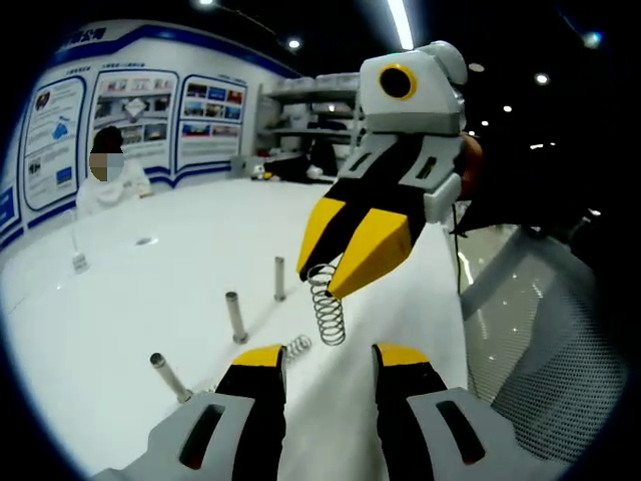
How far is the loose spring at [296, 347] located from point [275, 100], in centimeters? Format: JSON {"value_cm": 342}
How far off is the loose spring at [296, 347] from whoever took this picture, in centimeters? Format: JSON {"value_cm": 19}
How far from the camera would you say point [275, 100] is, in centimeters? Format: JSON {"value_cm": 261}
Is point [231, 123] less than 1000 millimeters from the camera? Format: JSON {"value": false}
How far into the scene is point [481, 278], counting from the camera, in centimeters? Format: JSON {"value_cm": 27}
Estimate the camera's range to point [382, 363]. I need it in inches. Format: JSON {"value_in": 3}
